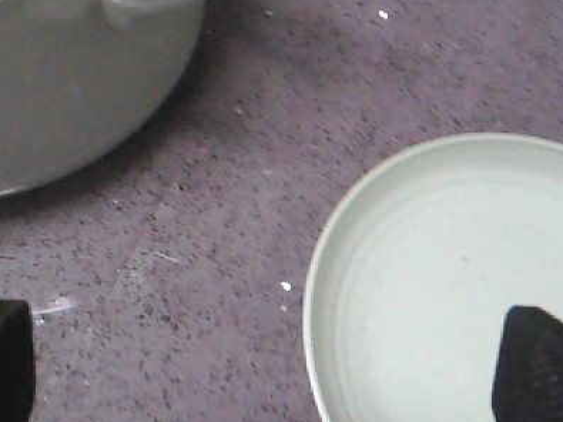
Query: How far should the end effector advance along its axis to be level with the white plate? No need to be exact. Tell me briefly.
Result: Approx. 21 cm.
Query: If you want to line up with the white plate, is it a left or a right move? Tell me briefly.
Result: Right, I think.
